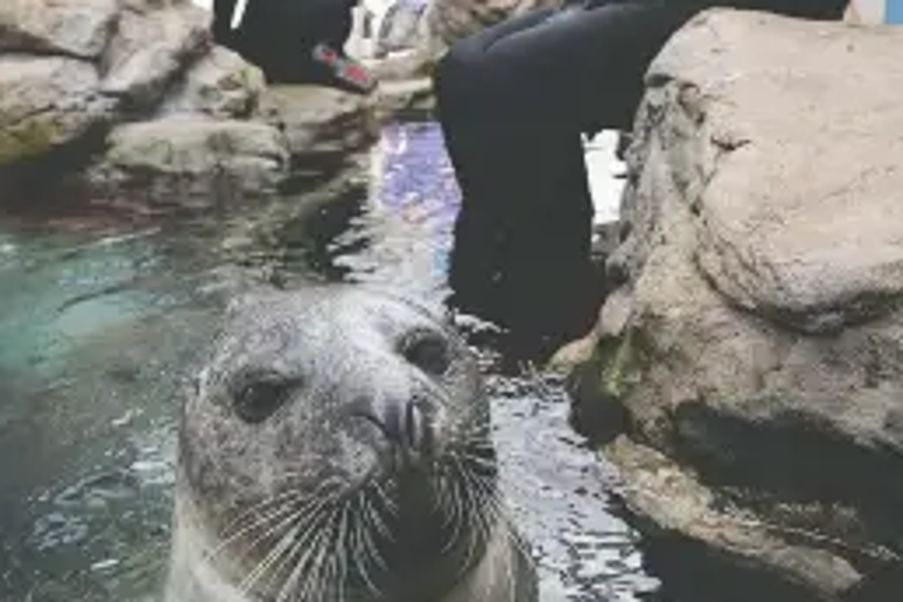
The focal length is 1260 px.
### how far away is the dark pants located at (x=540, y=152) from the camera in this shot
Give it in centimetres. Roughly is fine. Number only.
220

